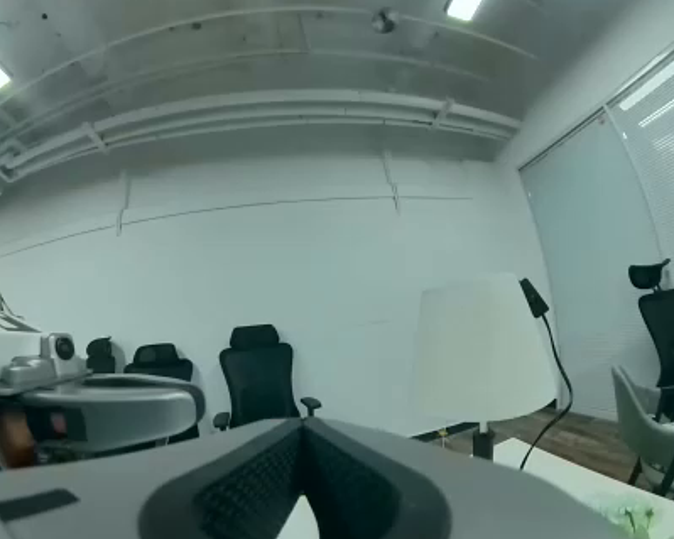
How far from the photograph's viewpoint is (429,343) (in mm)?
321

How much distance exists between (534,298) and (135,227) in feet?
8.427

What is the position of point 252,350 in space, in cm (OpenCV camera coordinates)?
(-58.8, 56.4, 166.1)

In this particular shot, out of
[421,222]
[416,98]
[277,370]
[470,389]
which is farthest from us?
[421,222]

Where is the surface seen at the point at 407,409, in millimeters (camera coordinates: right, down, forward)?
(598, 1125, 1871)

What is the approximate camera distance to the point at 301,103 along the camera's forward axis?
6.060 ft

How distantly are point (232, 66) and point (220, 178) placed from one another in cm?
105.8

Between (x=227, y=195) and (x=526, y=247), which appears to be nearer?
(x=227, y=195)

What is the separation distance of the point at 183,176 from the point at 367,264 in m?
1.831

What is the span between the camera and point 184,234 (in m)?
1.907

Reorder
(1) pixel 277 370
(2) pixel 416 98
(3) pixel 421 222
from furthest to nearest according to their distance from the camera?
(3) pixel 421 222 > (2) pixel 416 98 > (1) pixel 277 370

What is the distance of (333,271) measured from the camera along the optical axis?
204.9cm

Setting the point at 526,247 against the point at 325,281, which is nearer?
the point at 325,281

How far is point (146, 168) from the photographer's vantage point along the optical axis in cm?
200.8

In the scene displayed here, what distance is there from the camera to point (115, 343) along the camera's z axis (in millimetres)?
1565

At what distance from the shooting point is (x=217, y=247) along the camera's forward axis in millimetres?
1927

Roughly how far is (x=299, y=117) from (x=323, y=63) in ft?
2.789

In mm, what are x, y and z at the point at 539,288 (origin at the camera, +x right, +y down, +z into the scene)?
(2018, 140, 2214)

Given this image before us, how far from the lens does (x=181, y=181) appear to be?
79.86 inches

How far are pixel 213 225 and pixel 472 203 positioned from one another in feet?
8.164

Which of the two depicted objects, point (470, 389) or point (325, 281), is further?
point (325, 281)

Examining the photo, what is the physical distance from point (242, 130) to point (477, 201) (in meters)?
2.470

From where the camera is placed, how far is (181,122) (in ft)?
5.466
